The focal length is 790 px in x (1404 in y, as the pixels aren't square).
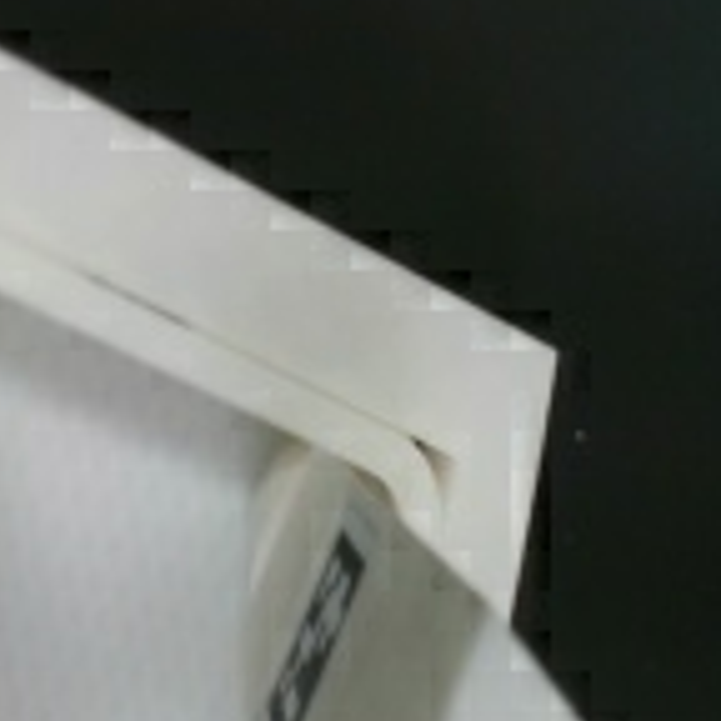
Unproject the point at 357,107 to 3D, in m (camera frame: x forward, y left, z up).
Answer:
(0.203, 0.001, 0.036)

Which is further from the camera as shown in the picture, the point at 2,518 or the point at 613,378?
the point at 613,378

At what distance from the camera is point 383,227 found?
206 millimetres

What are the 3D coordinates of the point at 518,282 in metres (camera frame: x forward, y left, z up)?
(0.214, -0.042, 0.012)

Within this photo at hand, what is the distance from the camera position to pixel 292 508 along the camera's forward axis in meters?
0.18

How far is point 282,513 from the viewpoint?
0.601 feet

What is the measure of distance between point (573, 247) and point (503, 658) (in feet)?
0.45

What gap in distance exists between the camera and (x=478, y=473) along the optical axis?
18.6 centimetres

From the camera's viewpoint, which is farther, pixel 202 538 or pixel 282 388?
pixel 202 538

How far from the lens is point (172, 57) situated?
19.5 cm

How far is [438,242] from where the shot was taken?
20.9 cm

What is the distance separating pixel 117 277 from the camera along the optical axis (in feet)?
0.56

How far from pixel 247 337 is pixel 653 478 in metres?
0.12

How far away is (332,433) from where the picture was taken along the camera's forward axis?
180 millimetres

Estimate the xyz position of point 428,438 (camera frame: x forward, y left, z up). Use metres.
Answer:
(0.184, -0.016, -0.010)

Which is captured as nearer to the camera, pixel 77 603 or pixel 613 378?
pixel 77 603

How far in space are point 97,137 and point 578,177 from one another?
123 mm

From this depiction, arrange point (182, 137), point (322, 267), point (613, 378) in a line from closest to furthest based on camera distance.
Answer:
point (322, 267)
point (182, 137)
point (613, 378)

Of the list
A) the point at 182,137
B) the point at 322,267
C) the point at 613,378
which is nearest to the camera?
the point at 322,267

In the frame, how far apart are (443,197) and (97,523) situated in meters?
0.10

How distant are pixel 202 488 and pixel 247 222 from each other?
0.162ft

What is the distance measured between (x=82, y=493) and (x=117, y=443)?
0.01 meters

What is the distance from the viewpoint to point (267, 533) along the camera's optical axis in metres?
0.18
